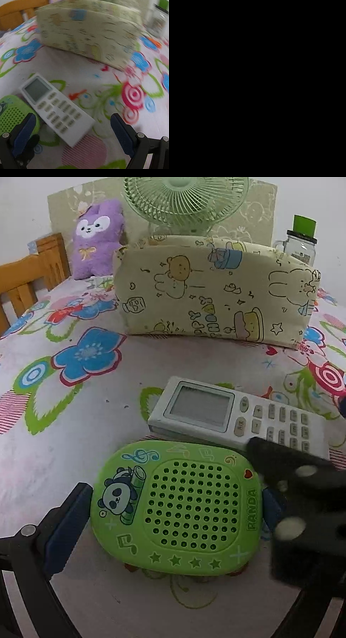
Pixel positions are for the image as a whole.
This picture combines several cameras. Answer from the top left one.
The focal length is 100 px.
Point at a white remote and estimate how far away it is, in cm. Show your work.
Location: (56, 108)
Edge pixels: (43, 120), (66, 96)
Size in pixels = √((66 − 43)² + (120 − 96)²) = 33 px
Physical size ≈ 4.3 cm
Distance from the camera = focal length × physical size / size in pixels = 100 × 4.3 / 33 = 13.0 cm
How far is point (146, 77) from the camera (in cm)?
16.6
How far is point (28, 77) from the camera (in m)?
0.180
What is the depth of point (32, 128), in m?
0.099
